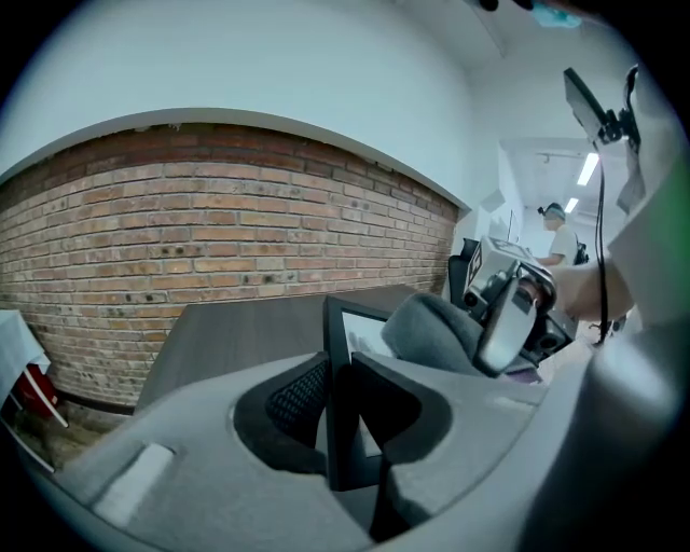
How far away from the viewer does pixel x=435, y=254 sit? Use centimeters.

124.0 cm

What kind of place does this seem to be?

An indoor room

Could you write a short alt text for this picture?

A gripper closes on a dark-framed object as a gray cloth is held against it, in a room with exposed brick.

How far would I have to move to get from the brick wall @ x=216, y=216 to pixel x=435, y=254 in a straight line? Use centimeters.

144.2 cm

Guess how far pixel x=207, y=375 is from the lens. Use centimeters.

26.4 cm

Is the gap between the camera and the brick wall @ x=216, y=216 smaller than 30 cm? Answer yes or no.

no

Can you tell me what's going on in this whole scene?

A wide fisheye view shows a gripper with black fingers holding a dark-framed, flat object near a dark table. Another device on the right presses a gray cloth against the object. Behind them are a wall of exposed brick and white plaster, and a person wearing headgear stands in the background on the right.

